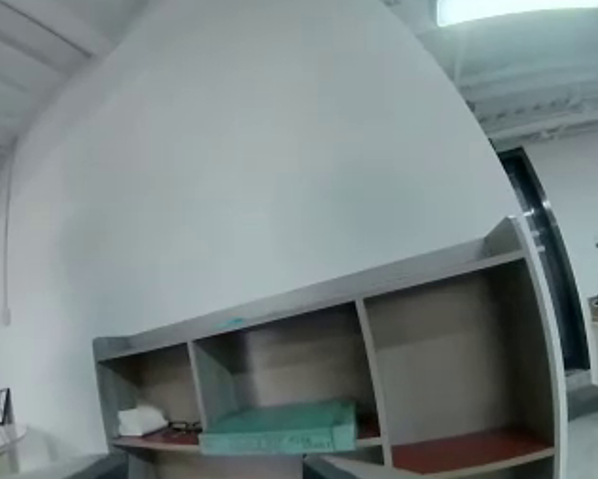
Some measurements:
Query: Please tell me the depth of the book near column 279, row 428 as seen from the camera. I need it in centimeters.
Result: 36.6
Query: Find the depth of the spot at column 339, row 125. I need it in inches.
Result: 26.3
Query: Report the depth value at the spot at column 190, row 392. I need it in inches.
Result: 22.5
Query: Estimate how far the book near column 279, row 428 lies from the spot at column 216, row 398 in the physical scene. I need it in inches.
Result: 6.9
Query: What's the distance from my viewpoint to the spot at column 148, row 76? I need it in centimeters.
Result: 94.9
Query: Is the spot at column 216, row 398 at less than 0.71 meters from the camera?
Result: Yes.
